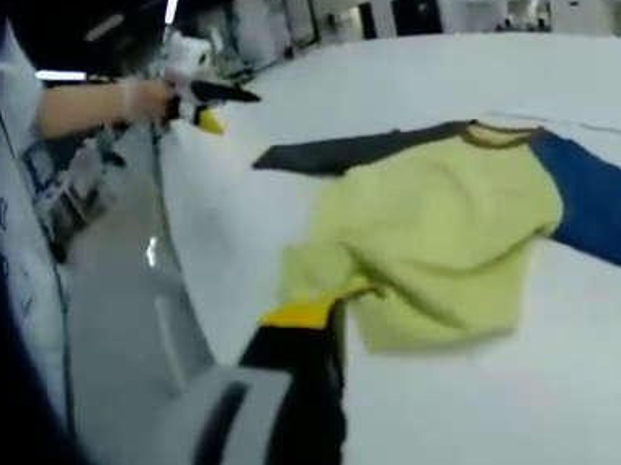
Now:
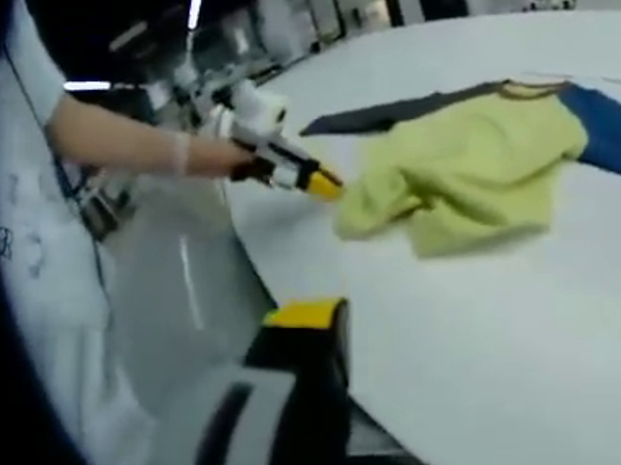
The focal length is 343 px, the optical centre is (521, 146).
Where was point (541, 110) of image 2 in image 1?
[511, 164]
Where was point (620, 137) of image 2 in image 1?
[600, 209]
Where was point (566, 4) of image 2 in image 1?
[541, 22]
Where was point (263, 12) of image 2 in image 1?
[239, 11]
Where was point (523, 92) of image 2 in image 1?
[491, 137]
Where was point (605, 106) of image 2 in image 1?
[583, 164]
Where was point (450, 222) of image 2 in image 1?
[401, 318]
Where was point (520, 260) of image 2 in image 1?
[482, 367]
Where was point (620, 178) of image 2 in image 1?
[598, 263]
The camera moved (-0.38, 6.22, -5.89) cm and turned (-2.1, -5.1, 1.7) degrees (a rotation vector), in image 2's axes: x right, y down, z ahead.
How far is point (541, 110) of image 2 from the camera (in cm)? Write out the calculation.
Same point in image 1: (511, 164)
Lens distortion: small
Without the rotation = (511, 164) rotated by (2.1, 5.1, -1.7) degrees = (542, 151)
Parallax in y = 151 - 110 = 41 px
Pixels from centre = 151 - 146 = 5 px
Depth = (focal length × move down - pixels from centre × move ahead) / parallax = (343 × 6.22 - 5 × (-5.89)) / 41 = (2133.46 - (-29.45)) / 41 = 2162.91 / 41 = 52.8 cm
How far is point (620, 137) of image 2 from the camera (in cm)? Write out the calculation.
Same point in image 1: (600, 209)
Lens distortion: small
Without the rotation = (600, 209) rotated by (2.1, 5.1, -1.7) degrees = (634, 195)
Parallax in y = 195 - 137 = 58 px
Pixels from centre = 195 - 146 = 49 px
Depth = (focal length × move down - pixels from centre × move ahead) / parallax = (343 × 6.22 - 49 × (-5.89)) / 58 = (2133.46 - (-288.61)) / 58 = 2422.07 / 58 = 41.8 cm
